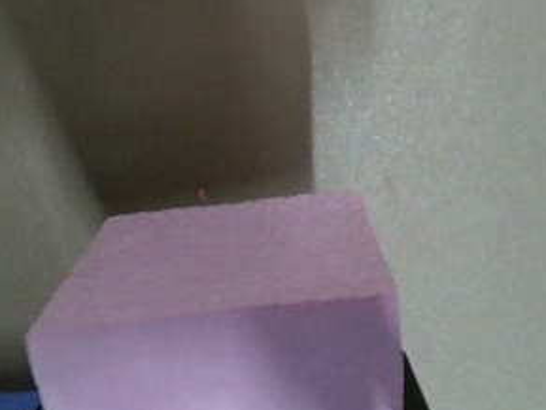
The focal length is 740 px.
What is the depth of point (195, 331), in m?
0.113
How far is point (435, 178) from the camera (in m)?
0.216
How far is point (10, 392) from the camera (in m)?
0.245
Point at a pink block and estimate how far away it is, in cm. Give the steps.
Location: (216, 356)
Edge pixels: (43, 408), (401, 378)
Apparent size = √((401 - 43)² + (408 - 378)²) = 359 px
Physical size ≈ 5.7 cm
Depth = focal length × physical size / apparent size = 740 × 5.7 / 359 = 11.7 cm
